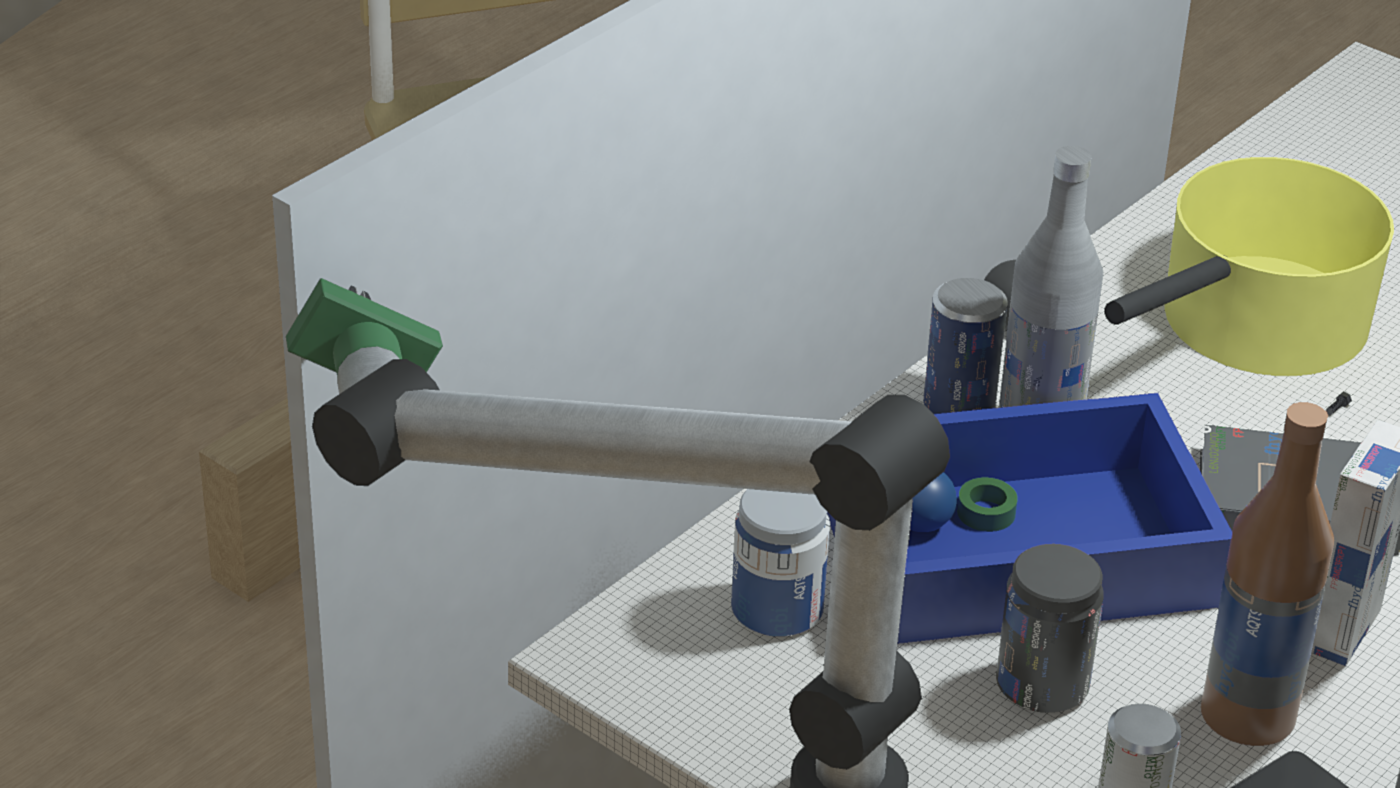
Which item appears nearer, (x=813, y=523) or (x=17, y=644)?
(x=813, y=523)

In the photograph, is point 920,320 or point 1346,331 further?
point 920,320

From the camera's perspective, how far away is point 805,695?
209.6cm

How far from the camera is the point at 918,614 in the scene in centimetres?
231.7

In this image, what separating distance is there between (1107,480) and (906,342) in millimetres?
607

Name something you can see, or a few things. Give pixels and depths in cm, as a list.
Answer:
- box (1361, 544): 225.2 cm
- can (964, 346): 250.9 cm

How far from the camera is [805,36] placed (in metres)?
2.669

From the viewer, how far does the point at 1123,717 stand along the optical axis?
6.813 feet

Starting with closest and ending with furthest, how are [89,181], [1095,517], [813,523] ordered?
[813,523], [1095,517], [89,181]

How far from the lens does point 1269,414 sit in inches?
102.09

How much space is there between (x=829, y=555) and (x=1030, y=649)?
0.248m

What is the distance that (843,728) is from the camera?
2.086 m

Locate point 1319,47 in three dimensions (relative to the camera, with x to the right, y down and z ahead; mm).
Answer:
(1048, -586, 4830)

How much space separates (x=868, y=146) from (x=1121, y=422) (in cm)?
49.3

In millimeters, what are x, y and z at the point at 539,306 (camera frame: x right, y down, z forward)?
(-141, -77, 2515)

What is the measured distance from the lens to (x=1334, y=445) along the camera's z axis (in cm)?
251.3

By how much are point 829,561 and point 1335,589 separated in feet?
1.375

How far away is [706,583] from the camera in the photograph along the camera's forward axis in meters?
2.386
